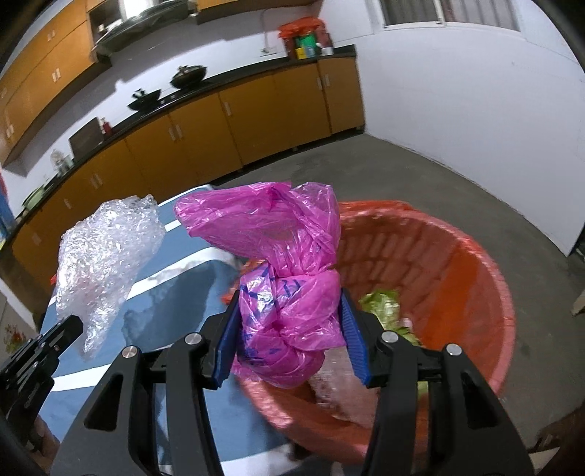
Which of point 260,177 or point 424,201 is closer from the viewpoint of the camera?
point 424,201

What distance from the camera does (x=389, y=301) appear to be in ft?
1.07

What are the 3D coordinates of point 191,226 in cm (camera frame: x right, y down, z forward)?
(-4.7, -0.6, 9.8)

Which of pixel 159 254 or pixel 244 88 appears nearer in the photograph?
pixel 159 254

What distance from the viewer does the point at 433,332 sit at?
0.858 feet

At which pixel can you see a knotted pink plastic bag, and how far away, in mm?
(282, 278), 100 mm

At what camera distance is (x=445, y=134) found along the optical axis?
42.88 inches

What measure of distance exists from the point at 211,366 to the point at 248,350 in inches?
0.99

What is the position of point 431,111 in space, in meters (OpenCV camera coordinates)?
(0.915, -0.833, 1.097)

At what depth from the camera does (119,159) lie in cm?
123.2

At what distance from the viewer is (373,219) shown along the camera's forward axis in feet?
0.91

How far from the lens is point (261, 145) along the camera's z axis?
1646 millimetres

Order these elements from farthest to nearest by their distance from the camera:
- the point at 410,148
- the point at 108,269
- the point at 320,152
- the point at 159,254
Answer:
the point at 320,152
the point at 410,148
the point at 159,254
the point at 108,269

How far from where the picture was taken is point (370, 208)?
278mm

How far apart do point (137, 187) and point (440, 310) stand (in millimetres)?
1886

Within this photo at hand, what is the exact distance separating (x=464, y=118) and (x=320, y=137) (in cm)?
118.5

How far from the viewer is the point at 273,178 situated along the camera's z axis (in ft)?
5.15

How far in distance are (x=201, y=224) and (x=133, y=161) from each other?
5.718 feet

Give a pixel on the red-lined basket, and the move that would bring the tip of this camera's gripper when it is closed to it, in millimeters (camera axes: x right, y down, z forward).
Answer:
(457,256), offset (198, -14, 88)
